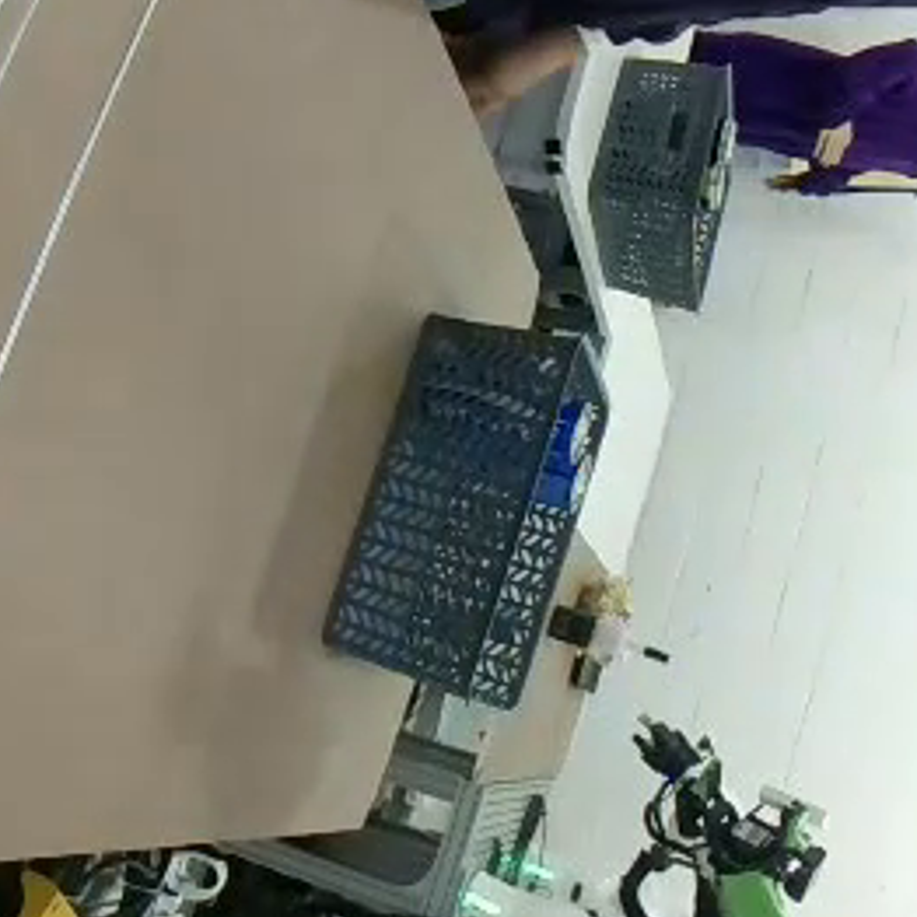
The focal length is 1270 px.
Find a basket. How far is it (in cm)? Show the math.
Position in the image: (456, 554)
Opposite edges: (416, 677), (530, 335)
Span in the image = sqrt((530 - 416)^2 + (677 - 335)^2) = 360 px
True span ≈ 26.6 cm
Distance from the camera = focal length * true span / span in the image = 1270 * 26.6 / 360 = 93.8 cm
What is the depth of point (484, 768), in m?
2.63
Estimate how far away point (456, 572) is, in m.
0.91
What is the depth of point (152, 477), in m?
0.66
